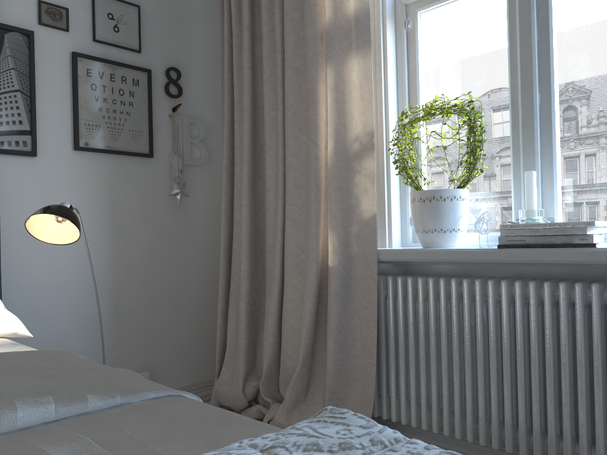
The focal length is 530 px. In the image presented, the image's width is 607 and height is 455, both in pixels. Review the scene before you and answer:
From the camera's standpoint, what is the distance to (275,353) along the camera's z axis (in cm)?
218

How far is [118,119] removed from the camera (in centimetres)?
236

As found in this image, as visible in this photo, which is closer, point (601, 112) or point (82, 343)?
point (601, 112)

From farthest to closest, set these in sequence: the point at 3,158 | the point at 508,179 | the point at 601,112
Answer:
the point at 3,158 → the point at 508,179 → the point at 601,112

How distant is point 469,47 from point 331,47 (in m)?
0.53

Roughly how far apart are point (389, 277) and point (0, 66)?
66.6 inches

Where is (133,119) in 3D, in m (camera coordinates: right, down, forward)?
(-0.78, -0.54, 2.42)

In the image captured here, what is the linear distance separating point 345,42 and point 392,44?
0.88ft

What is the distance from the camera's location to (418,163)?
2.14m

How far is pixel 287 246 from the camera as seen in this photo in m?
2.13

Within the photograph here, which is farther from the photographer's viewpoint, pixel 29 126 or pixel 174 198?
pixel 174 198

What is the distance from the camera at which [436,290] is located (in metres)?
1.84

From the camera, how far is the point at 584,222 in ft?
4.85

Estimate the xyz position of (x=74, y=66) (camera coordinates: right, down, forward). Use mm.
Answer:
(-964, -720, 2218)

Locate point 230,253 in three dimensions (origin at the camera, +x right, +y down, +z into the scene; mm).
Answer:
(-336, 77, 2410)

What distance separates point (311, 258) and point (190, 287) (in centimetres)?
88

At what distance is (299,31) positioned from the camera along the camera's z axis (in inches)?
84.0

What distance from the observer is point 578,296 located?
1.50 m

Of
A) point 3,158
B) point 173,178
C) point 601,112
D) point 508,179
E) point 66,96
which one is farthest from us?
point 173,178

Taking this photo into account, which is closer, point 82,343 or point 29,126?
point 29,126

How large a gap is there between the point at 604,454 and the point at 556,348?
305 millimetres

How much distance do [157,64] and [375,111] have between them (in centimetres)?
111

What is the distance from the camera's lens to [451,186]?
2.06 metres
